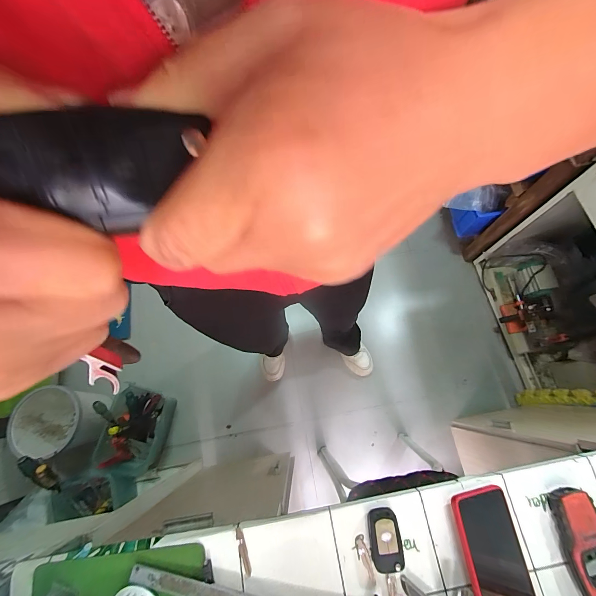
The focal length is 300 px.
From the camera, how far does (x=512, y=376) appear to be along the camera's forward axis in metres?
1.107

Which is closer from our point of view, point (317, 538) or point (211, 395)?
point (317, 538)

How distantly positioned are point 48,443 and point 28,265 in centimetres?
120.3

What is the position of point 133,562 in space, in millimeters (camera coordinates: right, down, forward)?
(-201, 322, 360)

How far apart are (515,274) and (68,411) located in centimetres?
169.6

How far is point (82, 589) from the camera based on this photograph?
35.4 centimetres

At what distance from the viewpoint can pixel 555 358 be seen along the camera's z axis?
1059mm

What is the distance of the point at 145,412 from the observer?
99.8 centimetres

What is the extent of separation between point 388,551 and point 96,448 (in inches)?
37.17

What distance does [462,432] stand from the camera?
941 millimetres

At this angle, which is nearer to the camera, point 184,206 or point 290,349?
point 184,206

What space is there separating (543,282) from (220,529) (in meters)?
1.204

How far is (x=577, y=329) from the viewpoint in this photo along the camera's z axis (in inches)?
40.66

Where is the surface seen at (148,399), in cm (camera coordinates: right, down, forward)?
(-51.9, 35.3, 102.7)

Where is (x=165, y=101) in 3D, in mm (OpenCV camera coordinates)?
(-36, -54, 81)

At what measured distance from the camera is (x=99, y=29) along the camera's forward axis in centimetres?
8.8

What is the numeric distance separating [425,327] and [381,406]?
1.316ft

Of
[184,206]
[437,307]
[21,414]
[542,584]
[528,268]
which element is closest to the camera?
[184,206]

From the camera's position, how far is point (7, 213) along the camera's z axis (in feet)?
0.237

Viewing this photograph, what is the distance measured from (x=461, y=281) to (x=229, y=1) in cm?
144.3

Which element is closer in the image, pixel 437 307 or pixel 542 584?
pixel 542 584

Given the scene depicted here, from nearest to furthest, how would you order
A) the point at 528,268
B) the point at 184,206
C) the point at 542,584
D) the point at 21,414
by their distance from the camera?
1. the point at 184,206
2. the point at 542,584
3. the point at 21,414
4. the point at 528,268

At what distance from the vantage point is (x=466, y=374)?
116.3 centimetres
